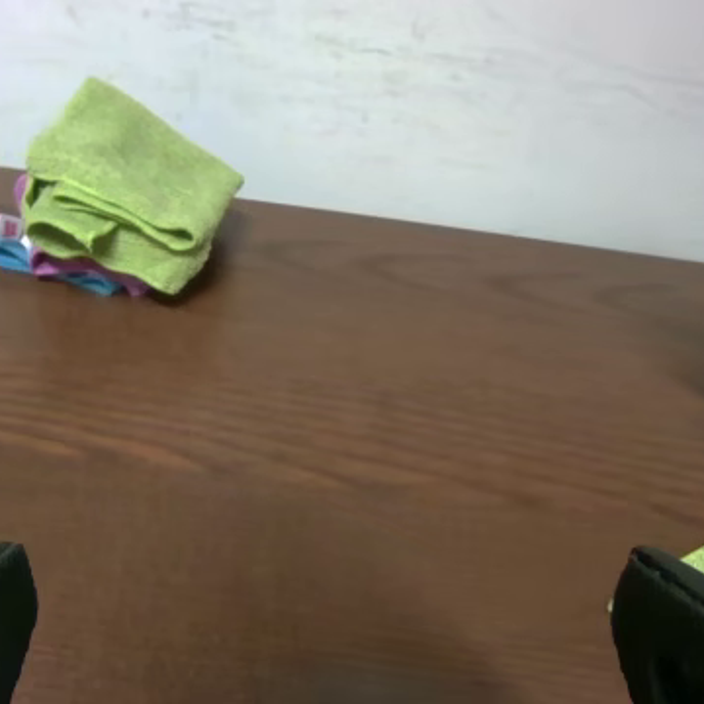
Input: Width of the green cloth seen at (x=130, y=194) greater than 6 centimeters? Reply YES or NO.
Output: YES
